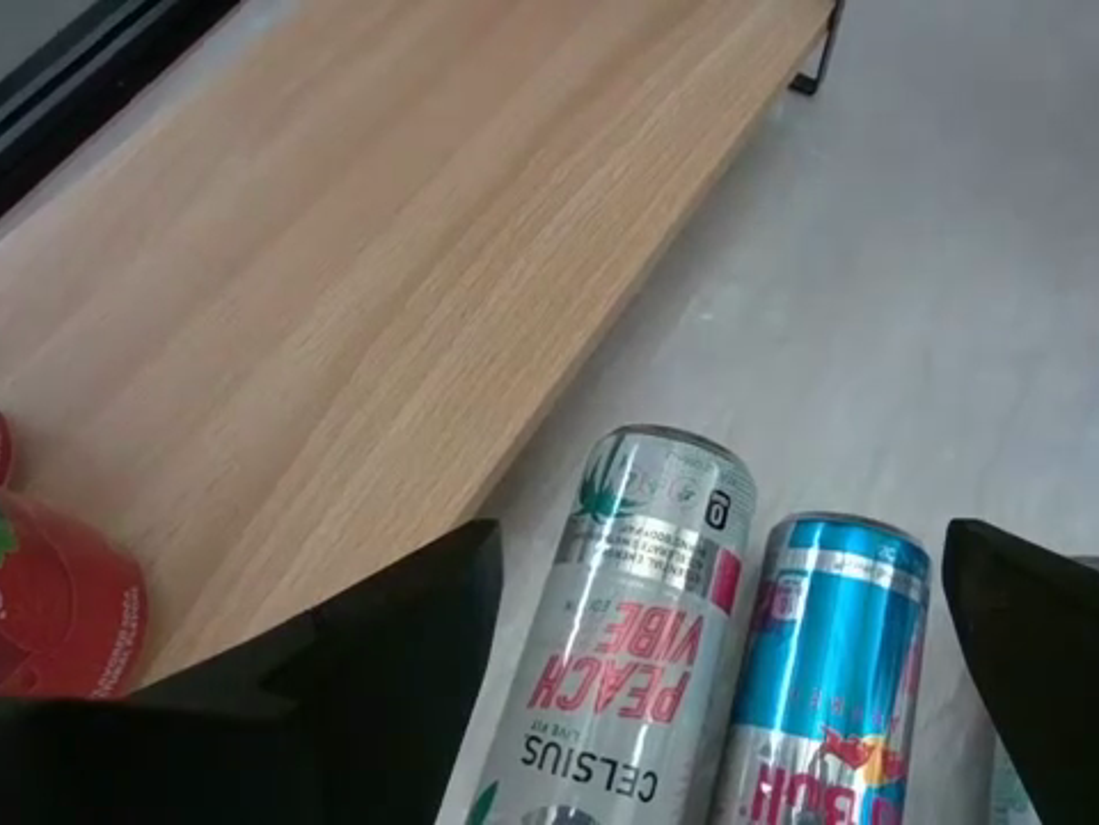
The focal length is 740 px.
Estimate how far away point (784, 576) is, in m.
0.22
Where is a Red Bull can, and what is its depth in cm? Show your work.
Location: (813, 665)
Edges: (744, 664), (916, 686)
Size in pixels = sqrt((916 - 744)^2 + (686 - 664)^2) = 173 px
Actual size ≈ 4.8 cm
Distance = focal length * actual size / size in pixels = 740 * 4.8 / 173 = 20.5 cm
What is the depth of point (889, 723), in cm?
19.9
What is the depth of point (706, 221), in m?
0.33
